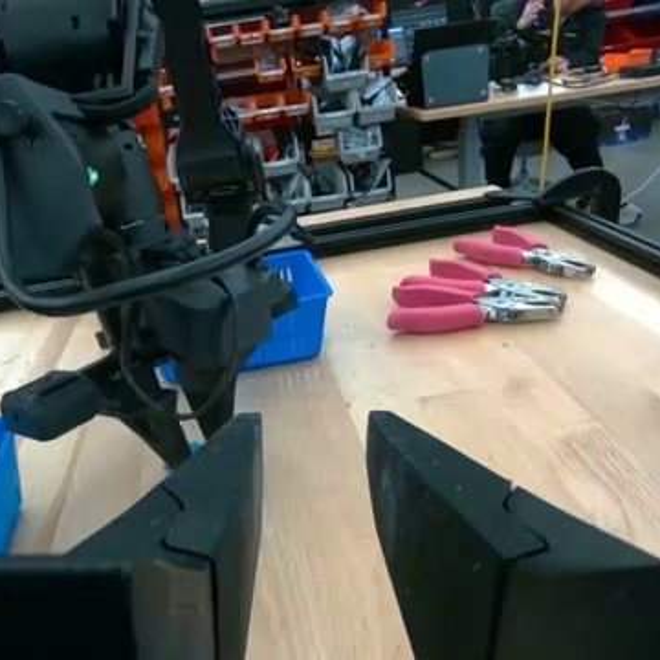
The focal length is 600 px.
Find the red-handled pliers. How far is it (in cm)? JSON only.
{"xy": [516, 250], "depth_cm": 57.4}
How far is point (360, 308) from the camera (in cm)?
54.8
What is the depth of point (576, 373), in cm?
40.0
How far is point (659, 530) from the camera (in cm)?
27.6
